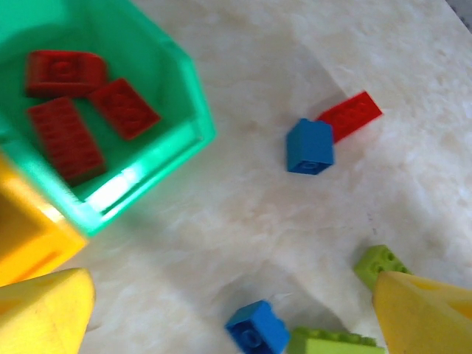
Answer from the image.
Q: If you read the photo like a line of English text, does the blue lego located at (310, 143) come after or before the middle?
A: After.
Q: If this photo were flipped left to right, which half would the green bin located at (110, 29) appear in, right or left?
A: Right.
